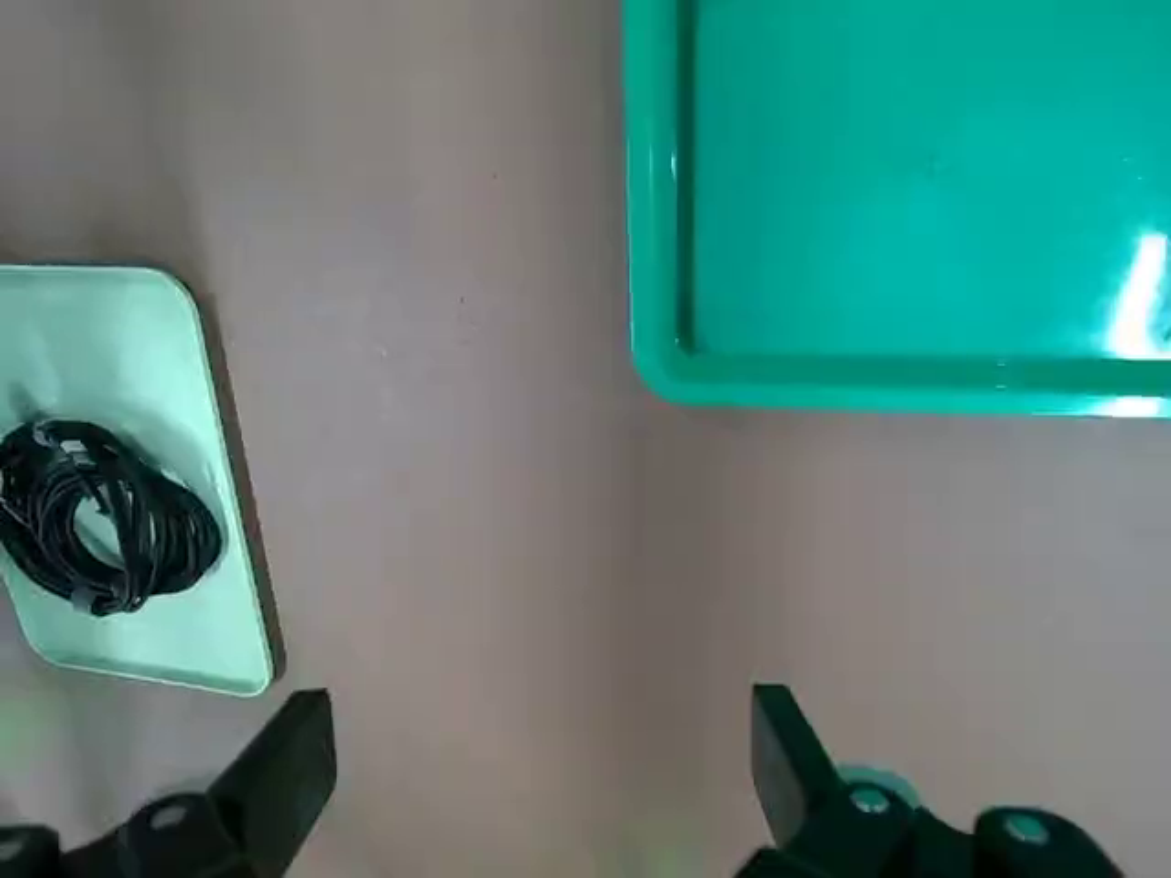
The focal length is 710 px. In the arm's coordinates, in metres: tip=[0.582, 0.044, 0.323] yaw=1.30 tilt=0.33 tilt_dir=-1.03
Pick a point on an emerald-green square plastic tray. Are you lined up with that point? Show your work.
Emerald-green square plastic tray: at (901, 202)
Going straight down, the gripper lands at: (687, 363)
Offset right in the image ≈ 0.113 m
Offset up in the image ≈ 0.094 m
Image right, in the arm's axes = (cos(yaw), sin(yaw)) = (cos(1.30), sin(1.30)) = (0.267, 0.964)
Image up, in the arm's axes = (-sin(yaw), cos(yaw)) = (-0.964, 0.267)
Move = offset right × image right + offset up × image up = 0.113 × (0.267, 0.964) + 0.094 × (-0.964, 0.267) = (-0.060, 0.134) m
Target = tip + move = (0.582, 0.044) + (-0.060, 0.134) = (0.522, 0.178) m
Length of the move = √((-0.060)² + 0.134²) = 0.147 m
Lined up (within 0.02 m)? 0.147 ≥ 0.02, so no
